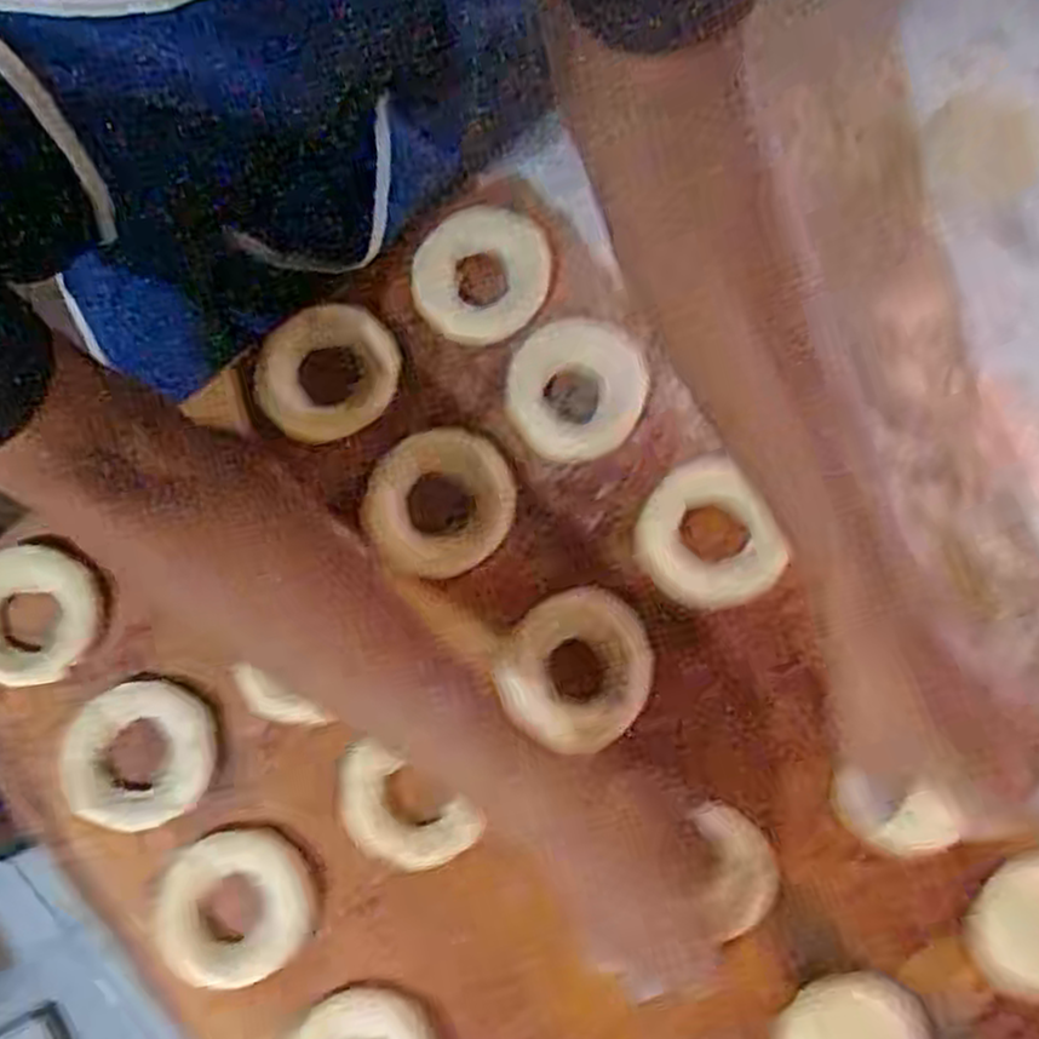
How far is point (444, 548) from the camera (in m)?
0.508
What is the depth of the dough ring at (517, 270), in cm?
53.6
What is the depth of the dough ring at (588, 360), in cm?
52.3
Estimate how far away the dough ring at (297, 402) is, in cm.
53.6
